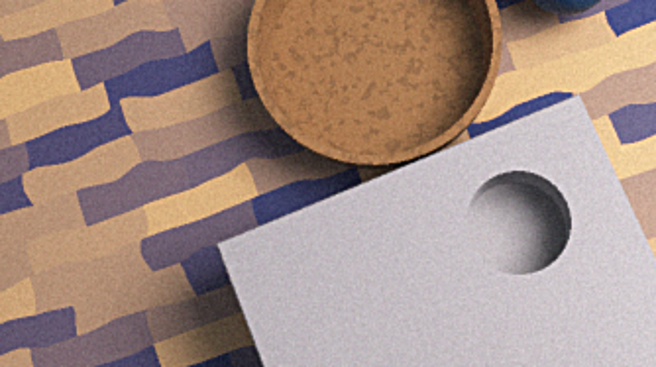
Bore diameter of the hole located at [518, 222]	3.9 cm
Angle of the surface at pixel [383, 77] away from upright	90 deg
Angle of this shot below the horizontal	78 deg
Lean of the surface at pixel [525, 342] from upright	90 deg
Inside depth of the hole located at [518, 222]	2.2 cm
